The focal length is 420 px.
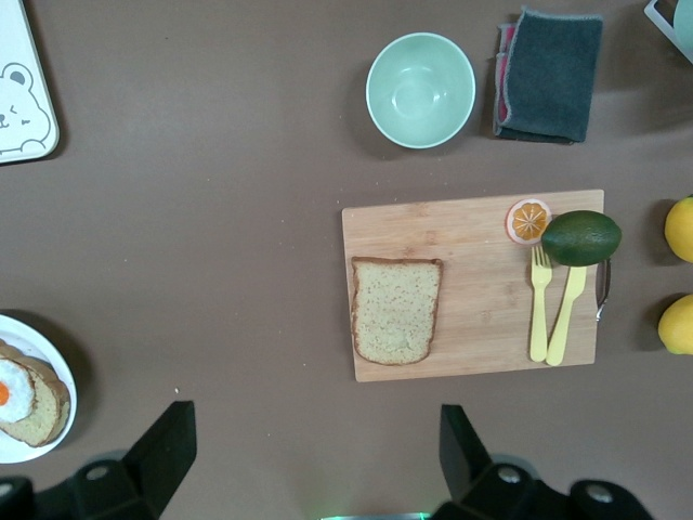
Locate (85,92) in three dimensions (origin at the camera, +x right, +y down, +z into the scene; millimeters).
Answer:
(-326, -209, 512)

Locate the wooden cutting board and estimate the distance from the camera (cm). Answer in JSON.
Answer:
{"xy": [475, 232], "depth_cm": 53.2}

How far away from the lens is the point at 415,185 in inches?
21.01

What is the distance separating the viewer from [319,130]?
52.0cm

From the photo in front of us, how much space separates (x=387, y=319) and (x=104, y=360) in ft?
1.32

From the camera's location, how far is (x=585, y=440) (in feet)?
2.00

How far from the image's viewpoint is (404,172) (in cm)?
53.0

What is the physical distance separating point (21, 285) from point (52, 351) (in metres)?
0.10

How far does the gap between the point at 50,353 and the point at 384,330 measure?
1.474 ft

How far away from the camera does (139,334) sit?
1.904 feet

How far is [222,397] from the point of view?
0.60 meters

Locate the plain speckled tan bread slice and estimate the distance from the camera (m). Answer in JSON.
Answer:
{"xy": [396, 309], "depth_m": 0.555}

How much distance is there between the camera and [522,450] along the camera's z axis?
61.4cm

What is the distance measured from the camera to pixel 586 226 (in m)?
0.47

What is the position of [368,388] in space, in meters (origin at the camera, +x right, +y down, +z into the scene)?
(0.028, 0.180, 0.595)

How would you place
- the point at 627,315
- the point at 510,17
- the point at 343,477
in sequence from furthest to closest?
the point at 343,477 → the point at 627,315 → the point at 510,17

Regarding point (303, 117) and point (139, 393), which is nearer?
point (303, 117)

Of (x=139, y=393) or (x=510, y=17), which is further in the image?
(x=139, y=393)

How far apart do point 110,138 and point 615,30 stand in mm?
628
